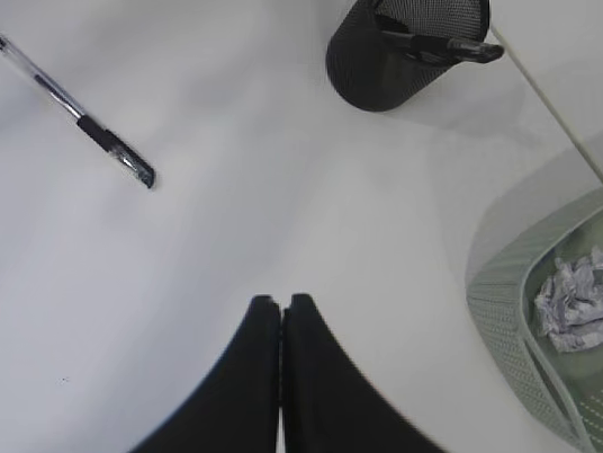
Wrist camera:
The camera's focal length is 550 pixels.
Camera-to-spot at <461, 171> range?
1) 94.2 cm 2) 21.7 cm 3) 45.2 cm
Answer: 3) 45.2 cm
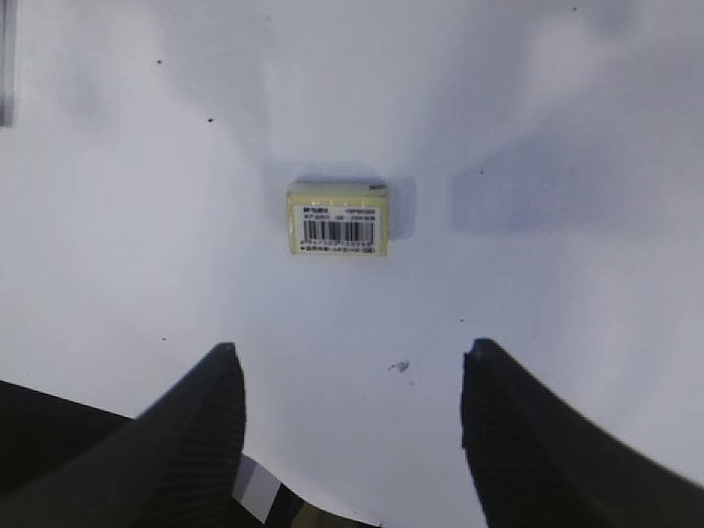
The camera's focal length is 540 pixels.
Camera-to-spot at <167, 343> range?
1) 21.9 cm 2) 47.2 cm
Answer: 1) 21.9 cm
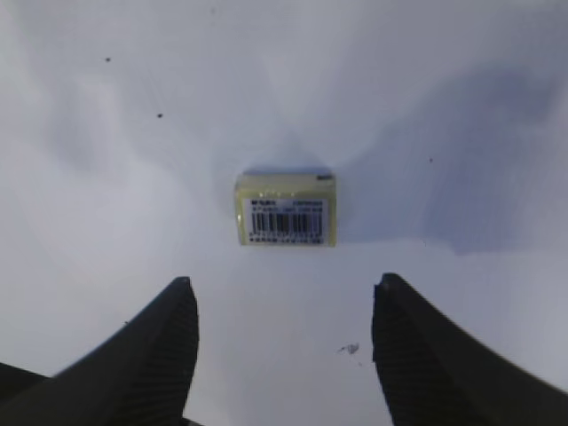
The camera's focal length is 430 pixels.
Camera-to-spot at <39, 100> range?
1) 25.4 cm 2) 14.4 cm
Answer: 2) 14.4 cm
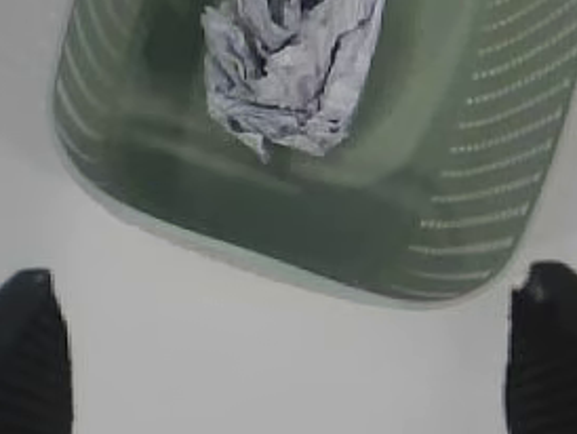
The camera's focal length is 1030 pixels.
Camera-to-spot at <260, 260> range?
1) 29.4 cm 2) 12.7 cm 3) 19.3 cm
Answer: 1) 29.4 cm
